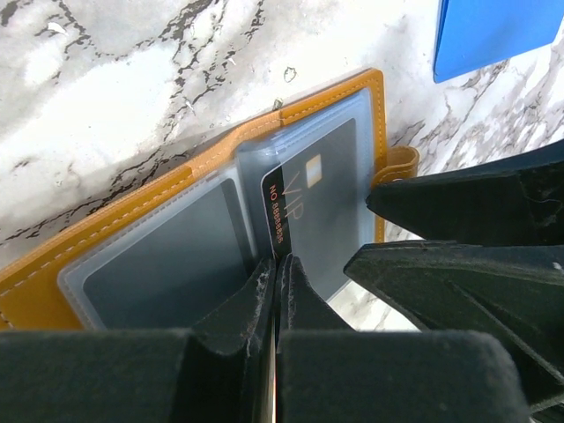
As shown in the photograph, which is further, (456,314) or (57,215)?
(456,314)

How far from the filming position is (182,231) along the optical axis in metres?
0.116

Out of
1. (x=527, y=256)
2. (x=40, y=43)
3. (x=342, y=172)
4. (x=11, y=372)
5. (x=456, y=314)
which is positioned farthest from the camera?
(x=342, y=172)

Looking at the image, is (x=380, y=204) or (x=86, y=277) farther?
(x=380, y=204)

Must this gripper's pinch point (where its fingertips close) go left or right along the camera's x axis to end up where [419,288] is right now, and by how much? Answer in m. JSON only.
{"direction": "right", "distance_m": 0.049}

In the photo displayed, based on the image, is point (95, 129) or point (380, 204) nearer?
point (95, 129)

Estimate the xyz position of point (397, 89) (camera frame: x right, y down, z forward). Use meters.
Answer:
(0.056, -0.058, 0.180)

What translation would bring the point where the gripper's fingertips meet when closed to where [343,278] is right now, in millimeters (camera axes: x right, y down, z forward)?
(31, 13, 40)

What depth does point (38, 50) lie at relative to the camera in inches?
3.52

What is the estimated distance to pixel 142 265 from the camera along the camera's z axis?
0.110 meters

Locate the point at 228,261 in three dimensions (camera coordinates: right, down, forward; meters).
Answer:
(-0.018, 0.017, 0.132)

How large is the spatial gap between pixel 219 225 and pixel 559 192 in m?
0.132

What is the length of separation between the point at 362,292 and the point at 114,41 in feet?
0.596

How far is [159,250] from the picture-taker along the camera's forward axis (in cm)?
11.2

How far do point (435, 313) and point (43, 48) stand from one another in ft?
0.466

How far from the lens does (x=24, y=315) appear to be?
3.79 inches

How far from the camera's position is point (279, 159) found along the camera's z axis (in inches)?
5.09

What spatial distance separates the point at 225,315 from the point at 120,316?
1.55 inches

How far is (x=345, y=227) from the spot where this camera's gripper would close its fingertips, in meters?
0.041

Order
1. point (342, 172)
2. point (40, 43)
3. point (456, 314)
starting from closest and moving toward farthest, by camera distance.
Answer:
1. point (40, 43)
2. point (456, 314)
3. point (342, 172)

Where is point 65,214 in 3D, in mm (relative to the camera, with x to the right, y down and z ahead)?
(-58, 1, 106)

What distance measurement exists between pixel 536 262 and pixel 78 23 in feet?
0.451

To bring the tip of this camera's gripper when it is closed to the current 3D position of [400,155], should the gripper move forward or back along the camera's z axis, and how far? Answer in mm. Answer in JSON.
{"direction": "forward", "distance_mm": 35}

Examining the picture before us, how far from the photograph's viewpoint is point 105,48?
9.8 cm

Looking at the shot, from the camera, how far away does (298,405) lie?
30 millimetres

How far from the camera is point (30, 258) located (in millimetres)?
97

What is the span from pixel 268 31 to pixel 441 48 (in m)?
0.107
